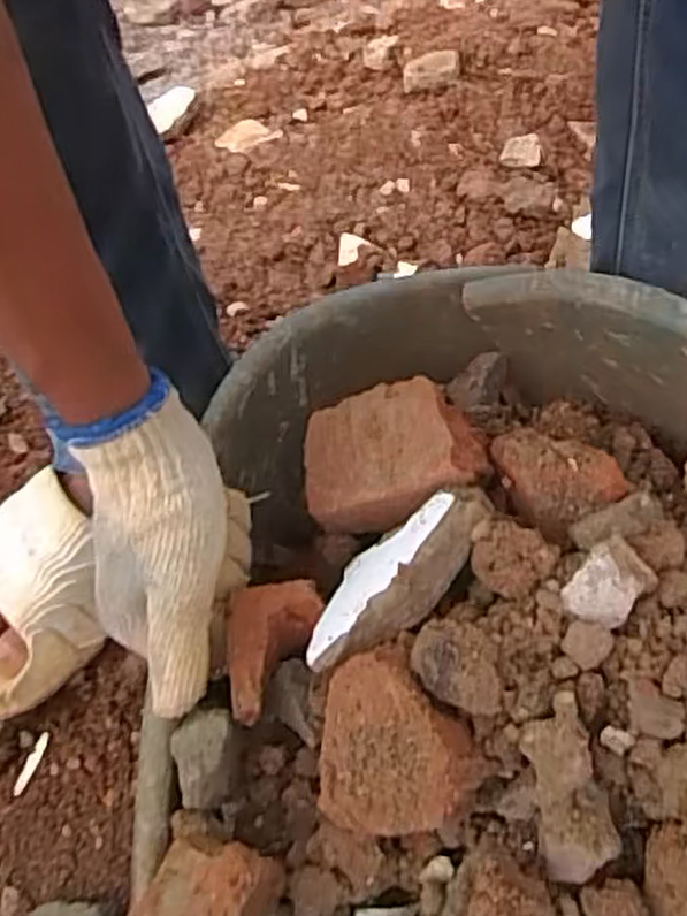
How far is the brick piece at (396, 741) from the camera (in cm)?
35.2
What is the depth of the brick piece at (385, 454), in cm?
45.0
